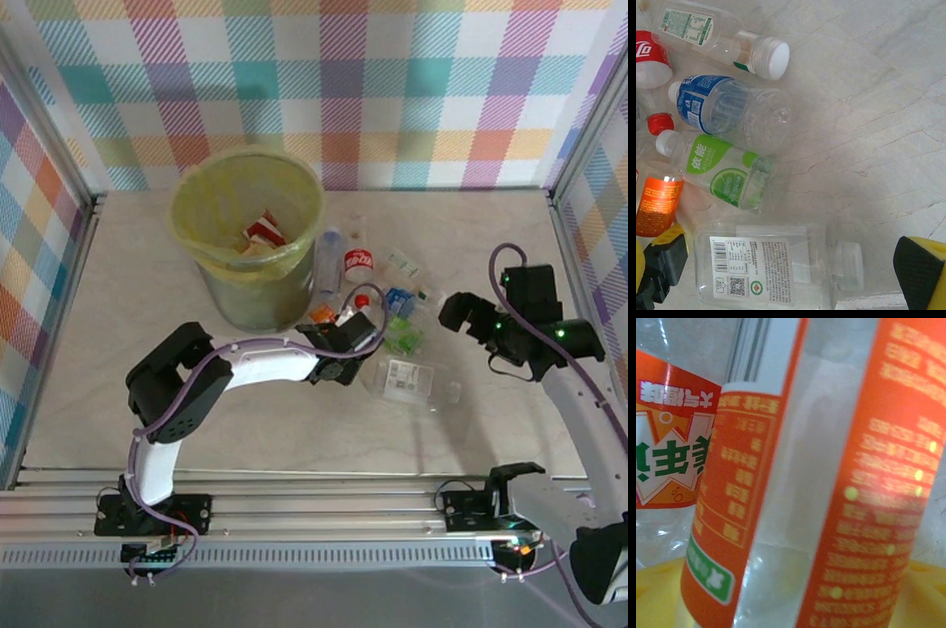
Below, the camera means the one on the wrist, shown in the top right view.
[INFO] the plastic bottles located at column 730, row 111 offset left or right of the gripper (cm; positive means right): -3.4
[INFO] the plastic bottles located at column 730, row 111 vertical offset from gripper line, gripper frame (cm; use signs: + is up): +0.5
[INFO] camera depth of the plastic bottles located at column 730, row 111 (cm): 23.7
